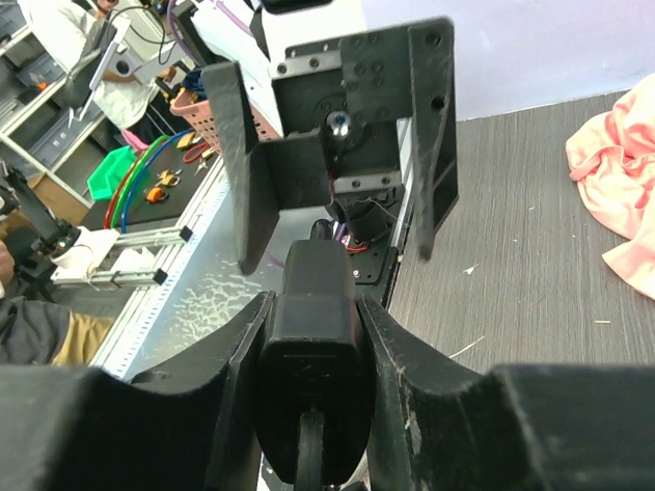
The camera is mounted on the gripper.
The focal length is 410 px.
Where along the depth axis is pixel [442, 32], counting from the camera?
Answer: ~20.6 cm
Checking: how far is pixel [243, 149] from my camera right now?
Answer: ~23.4 cm
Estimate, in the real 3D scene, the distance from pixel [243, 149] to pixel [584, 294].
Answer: ~41.0 cm
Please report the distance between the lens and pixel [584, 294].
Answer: ~44.9 cm
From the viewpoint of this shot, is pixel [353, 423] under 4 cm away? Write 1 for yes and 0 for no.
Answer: 0
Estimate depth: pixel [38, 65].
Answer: ~337.5 cm
